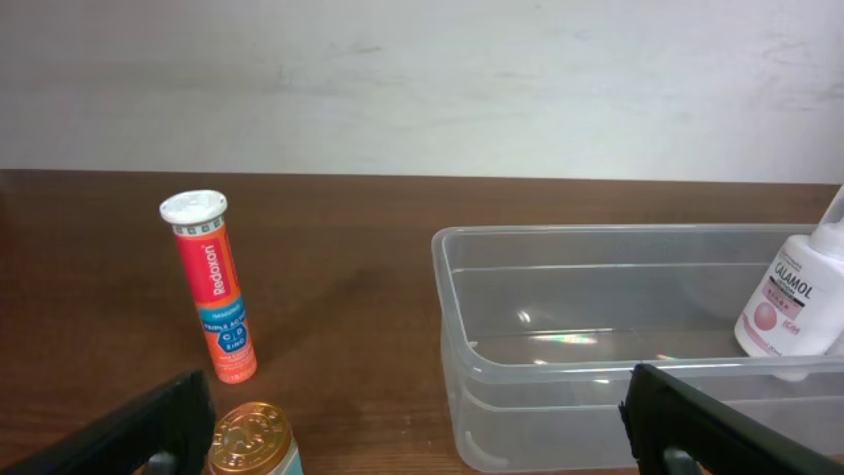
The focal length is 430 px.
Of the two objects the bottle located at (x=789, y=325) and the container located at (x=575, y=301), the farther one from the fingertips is the bottle.
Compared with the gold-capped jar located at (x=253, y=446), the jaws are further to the right in the image.
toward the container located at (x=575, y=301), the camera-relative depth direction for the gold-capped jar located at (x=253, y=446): farther
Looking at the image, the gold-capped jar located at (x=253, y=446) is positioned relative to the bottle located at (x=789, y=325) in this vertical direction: down.
